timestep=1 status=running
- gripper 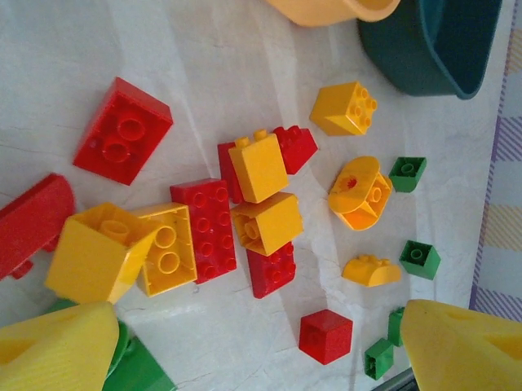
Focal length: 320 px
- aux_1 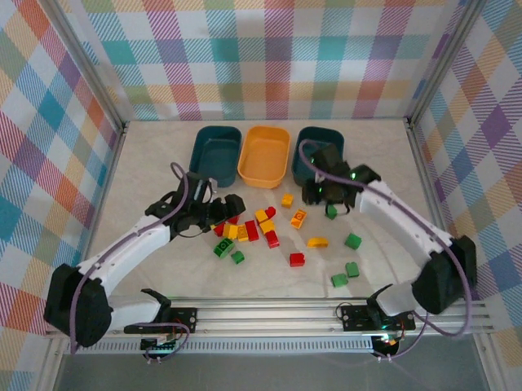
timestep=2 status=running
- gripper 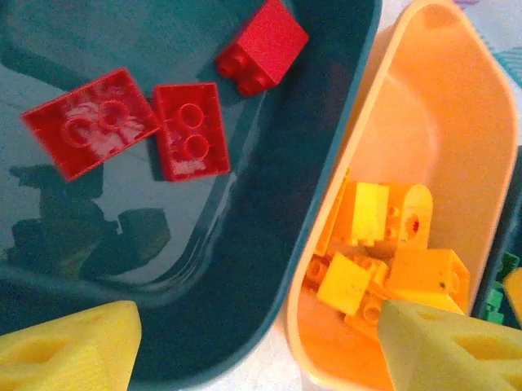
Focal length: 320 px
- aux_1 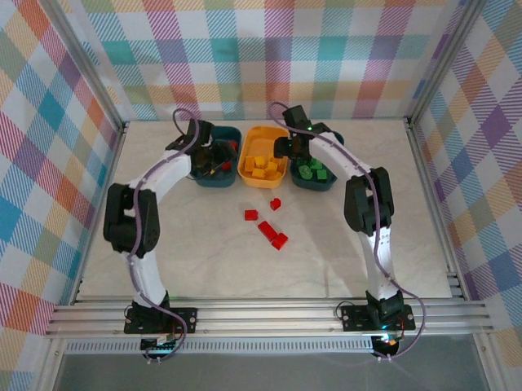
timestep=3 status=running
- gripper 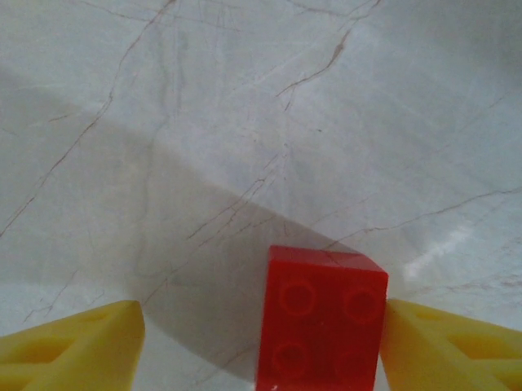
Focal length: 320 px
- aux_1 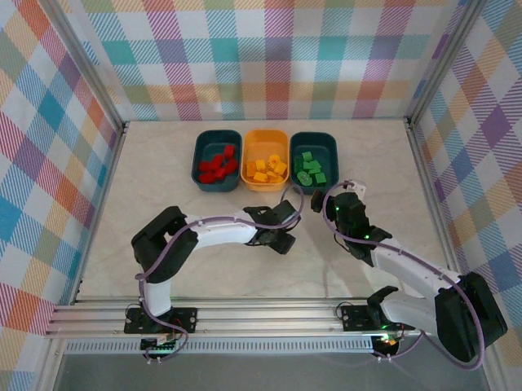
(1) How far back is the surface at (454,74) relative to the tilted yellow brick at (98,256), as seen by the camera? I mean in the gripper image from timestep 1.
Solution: That's about 21.8 centimetres.
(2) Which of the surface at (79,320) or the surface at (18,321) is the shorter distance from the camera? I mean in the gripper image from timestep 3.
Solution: The surface at (79,320) is closer to the camera.
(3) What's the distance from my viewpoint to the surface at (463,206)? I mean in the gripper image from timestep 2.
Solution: Looks like 26.3 centimetres.
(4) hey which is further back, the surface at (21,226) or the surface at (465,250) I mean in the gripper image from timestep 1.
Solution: It's the surface at (465,250).
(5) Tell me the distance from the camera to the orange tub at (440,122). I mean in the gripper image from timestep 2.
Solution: About 28.0 centimetres from the camera.
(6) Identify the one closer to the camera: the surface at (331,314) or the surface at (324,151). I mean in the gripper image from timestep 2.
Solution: That would be the surface at (324,151).
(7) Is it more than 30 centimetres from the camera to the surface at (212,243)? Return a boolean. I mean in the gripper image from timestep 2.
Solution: False
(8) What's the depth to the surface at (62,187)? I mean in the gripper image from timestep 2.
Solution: I'd estimate 15.5 centimetres.
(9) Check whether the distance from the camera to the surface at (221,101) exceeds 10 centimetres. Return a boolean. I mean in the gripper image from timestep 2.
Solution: True
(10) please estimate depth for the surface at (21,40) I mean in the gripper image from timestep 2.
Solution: It's 14.4 centimetres away.
